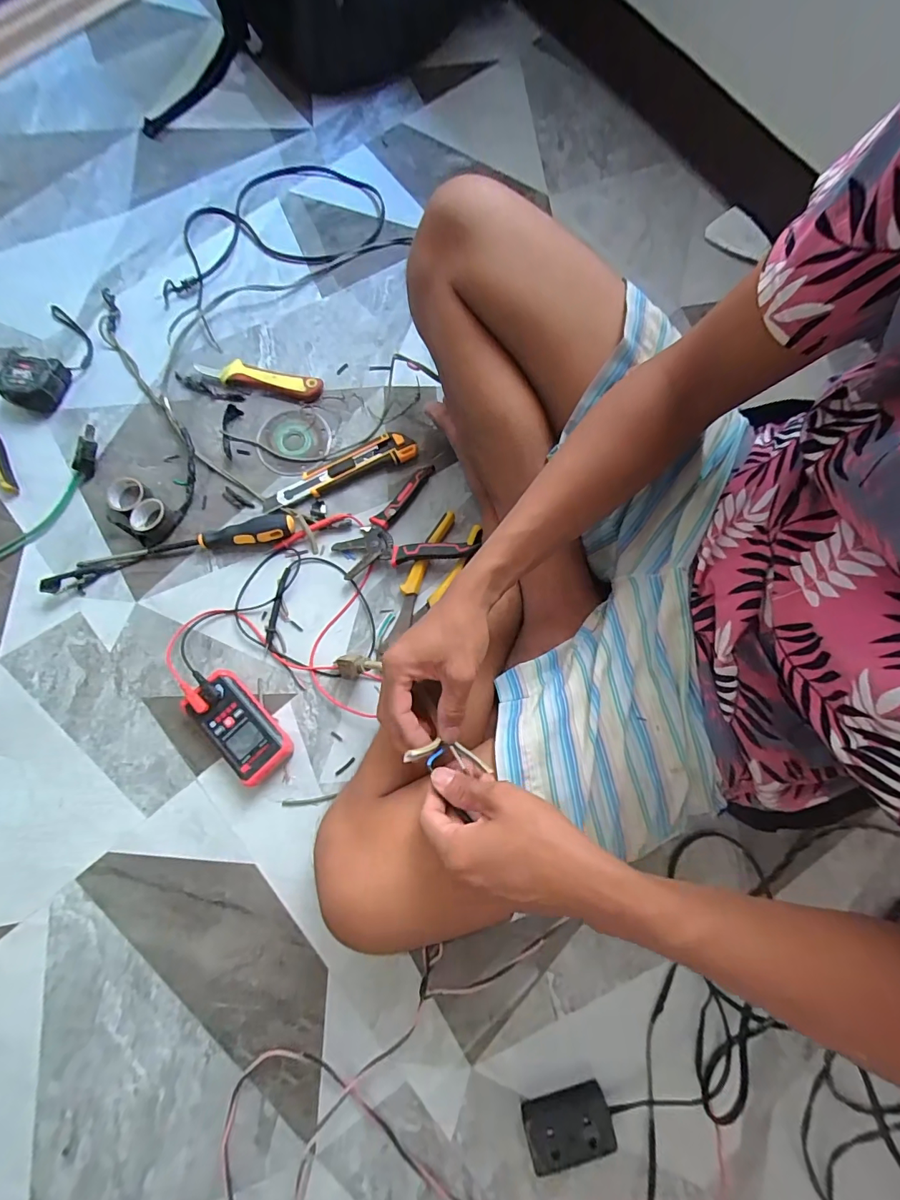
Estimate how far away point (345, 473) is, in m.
0.548
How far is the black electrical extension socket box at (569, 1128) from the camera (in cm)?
41.5
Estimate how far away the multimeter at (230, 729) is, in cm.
48.5
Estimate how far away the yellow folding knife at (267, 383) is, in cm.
58.1
